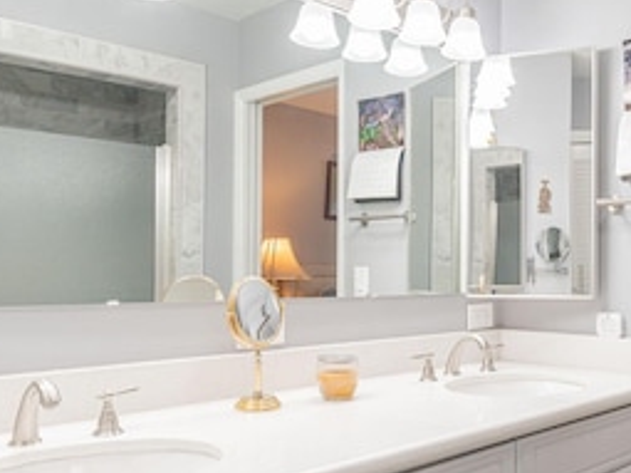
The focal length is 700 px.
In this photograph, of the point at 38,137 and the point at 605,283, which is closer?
the point at 38,137

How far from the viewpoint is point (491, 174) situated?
7.31ft

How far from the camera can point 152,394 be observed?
1.61 m

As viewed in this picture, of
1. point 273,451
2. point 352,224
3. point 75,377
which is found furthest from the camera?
point 352,224

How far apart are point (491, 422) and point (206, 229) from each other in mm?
778

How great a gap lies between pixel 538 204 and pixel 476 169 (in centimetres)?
23

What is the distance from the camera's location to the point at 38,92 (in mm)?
1543

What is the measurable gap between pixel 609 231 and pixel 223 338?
1.15 m

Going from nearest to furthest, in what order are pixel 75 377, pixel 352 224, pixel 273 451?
1. pixel 273 451
2. pixel 75 377
3. pixel 352 224

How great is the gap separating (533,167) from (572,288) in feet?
1.34

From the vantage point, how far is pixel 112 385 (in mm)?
1562

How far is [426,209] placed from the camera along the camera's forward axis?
2128 mm

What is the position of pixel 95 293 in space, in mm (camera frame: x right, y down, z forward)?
(-426, 121, 1576)

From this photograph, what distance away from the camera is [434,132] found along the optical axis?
2165 mm

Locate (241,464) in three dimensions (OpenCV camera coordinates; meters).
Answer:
(-0.11, 0.36, 1.14)

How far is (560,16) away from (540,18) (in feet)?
0.27

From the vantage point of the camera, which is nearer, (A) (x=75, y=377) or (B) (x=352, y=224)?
(A) (x=75, y=377)

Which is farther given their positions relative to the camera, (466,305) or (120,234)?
(466,305)

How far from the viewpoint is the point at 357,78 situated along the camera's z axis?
201 cm

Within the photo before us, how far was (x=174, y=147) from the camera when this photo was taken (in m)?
1.67

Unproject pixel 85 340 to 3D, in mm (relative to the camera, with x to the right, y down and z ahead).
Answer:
(-448, 218, 1580)

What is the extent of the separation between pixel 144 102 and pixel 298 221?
452 millimetres

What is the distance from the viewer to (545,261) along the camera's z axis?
2.12 meters
